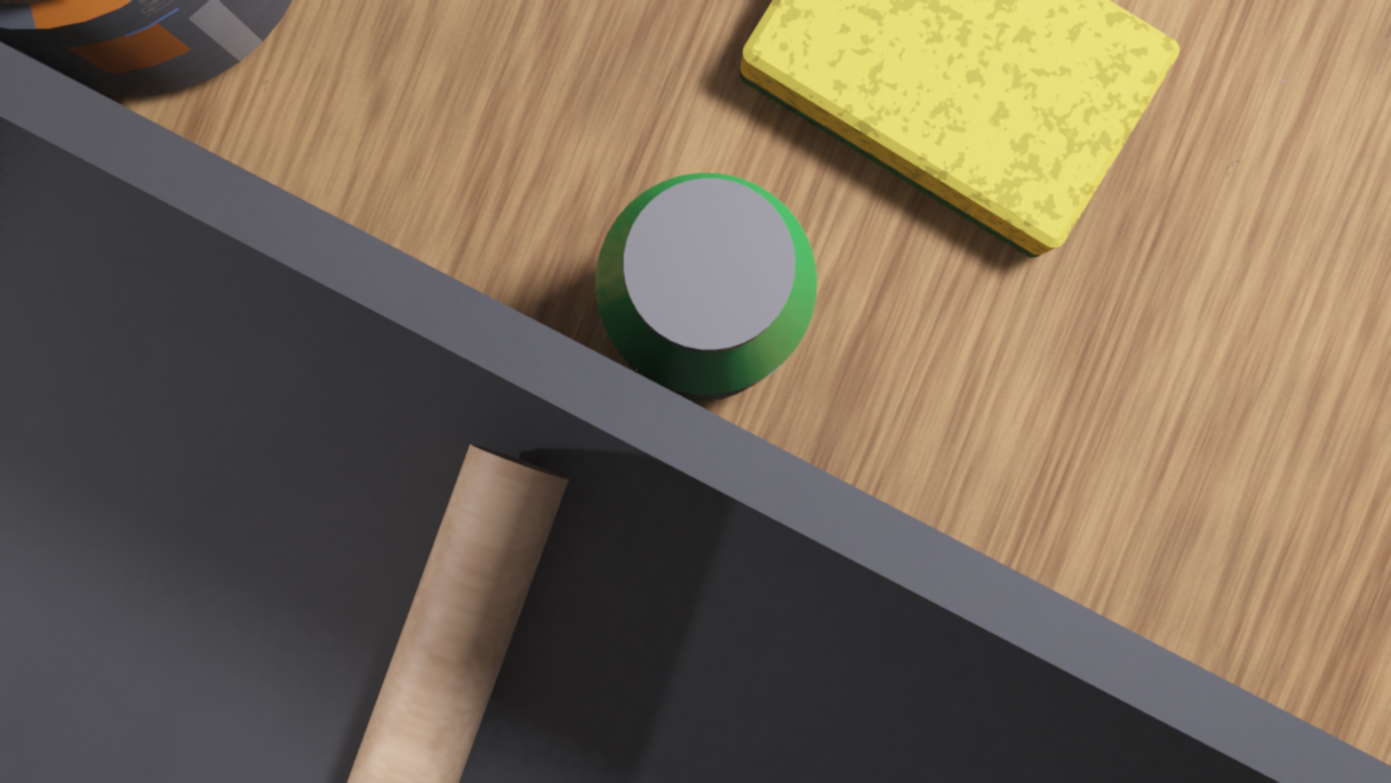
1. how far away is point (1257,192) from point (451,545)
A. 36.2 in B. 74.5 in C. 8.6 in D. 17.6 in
C. 8.6 in
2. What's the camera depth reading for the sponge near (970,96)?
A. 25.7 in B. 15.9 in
B. 15.9 in
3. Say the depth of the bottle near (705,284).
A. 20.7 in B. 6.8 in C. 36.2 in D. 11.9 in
D. 11.9 in
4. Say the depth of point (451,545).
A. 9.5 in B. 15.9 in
B. 15.9 in
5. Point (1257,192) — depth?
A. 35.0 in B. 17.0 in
B. 17.0 in
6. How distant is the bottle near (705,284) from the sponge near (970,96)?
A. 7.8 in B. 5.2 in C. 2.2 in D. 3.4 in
B. 5.2 in
